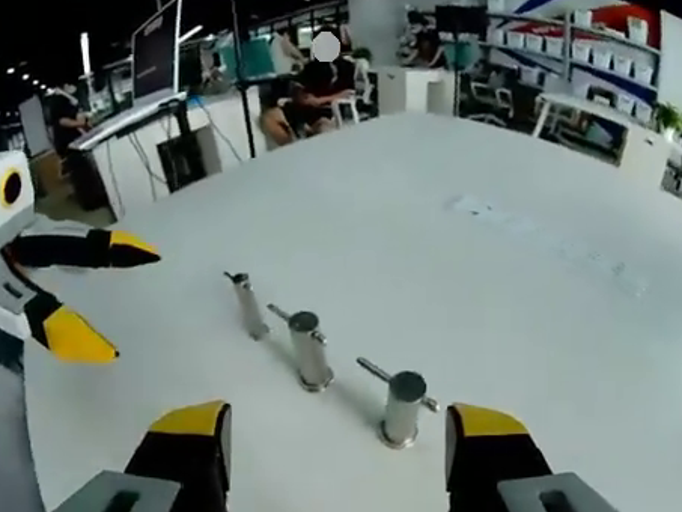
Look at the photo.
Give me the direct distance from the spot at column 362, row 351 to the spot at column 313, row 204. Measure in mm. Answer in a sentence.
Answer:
Measured point to point, the spot at column 362, row 351 and the spot at column 313, row 204 are 268 mm apart.
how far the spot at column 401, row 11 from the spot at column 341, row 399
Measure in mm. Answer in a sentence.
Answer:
Going straight from the spot at column 401, row 11 to the spot at column 341, row 399 covers 5892 mm.
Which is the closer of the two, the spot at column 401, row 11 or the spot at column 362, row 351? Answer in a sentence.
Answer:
Comparing the spot at column 401, row 11 with the spot at column 362, row 351, the nearer to the camera is the spot at column 362, row 351.
